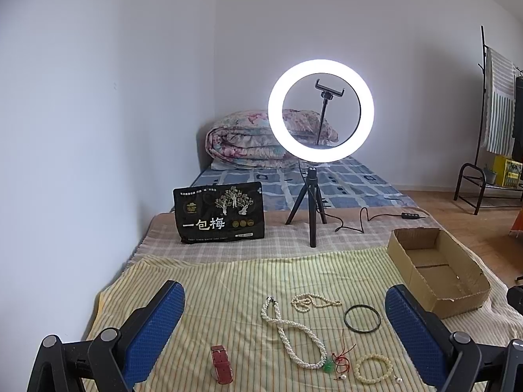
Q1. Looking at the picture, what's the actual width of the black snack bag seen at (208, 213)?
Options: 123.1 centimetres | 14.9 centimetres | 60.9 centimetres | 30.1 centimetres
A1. 14.9 centimetres

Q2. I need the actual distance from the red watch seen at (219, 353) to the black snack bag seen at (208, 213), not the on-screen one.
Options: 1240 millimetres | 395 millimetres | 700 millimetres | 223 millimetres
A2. 395 millimetres

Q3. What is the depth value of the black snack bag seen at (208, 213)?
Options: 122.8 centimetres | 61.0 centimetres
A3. 61.0 centimetres

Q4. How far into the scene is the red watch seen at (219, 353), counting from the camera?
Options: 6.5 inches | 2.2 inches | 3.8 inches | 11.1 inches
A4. 11.1 inches

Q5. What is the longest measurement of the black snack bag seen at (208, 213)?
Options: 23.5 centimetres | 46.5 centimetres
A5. 23.5 centimetres

